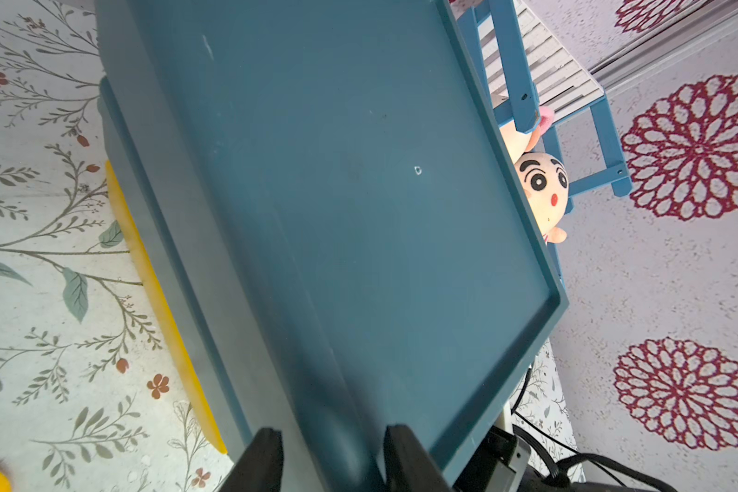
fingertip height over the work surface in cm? 21.7
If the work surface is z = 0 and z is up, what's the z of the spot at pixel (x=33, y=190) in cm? 0.0
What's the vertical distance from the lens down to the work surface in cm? 30.6
